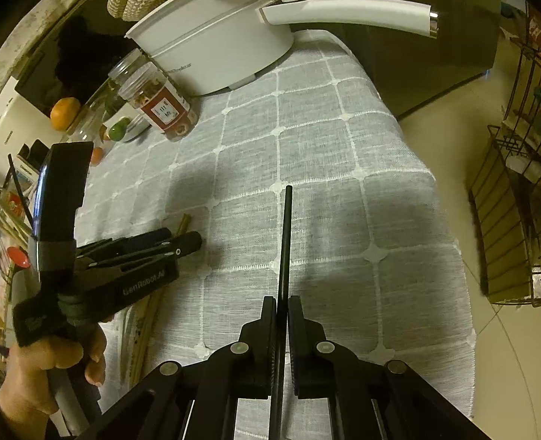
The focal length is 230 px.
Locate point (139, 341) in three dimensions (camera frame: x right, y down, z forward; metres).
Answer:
(-0.138, 0.120, 0.185)

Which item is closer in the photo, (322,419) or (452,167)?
(322,419)

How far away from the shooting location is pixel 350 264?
150 mm

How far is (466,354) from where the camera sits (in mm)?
90

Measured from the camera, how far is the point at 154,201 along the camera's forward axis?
264mm

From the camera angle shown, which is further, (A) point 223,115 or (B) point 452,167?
(B) point 452,167

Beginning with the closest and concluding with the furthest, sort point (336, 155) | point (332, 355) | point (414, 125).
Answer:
1. point (332, 355)
2. point (336, 155)
3. point (414, 125)

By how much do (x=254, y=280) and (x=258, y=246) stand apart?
0.028 metres

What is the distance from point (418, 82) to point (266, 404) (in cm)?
73.3

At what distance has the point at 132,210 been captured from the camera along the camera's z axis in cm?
28.0

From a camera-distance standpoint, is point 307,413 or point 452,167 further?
point 452,167

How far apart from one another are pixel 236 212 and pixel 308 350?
0.154m

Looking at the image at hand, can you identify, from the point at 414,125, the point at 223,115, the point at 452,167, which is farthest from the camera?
the point at 414,125

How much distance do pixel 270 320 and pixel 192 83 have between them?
1.090ft

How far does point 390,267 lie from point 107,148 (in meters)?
0.573

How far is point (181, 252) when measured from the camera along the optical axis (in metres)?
0.181

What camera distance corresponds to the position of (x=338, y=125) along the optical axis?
20.3 centimetres

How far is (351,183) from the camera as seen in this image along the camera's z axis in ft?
0.576

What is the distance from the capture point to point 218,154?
250mm

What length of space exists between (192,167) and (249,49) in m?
0.179

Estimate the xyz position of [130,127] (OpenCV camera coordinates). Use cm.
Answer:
(-24.7, -16.9, 32.9)

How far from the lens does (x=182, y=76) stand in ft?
0.879

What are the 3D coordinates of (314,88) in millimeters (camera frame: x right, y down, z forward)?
(50, -159, 239)
